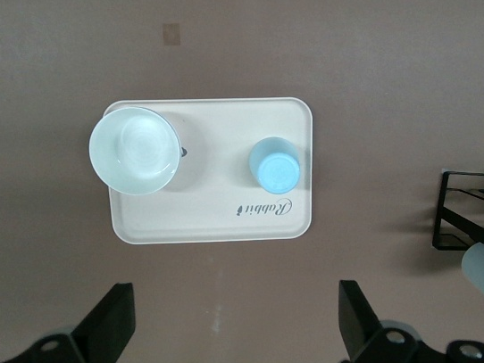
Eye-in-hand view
the light blue cup L-R distance from jaws ... Right 0.029 m.
fingertip-to-tray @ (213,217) lateral offset ... Left 0.062 m.
finger-to-wider white bowl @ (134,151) gap ... 0.382 m.
end effector advance needed to reach the light blue cup ... 0.281 m.
end effector to the tray axial ... 0.370 m.
the light blue cup offset above or below gripper aim (wrist camera) ... Up 0.027 m.
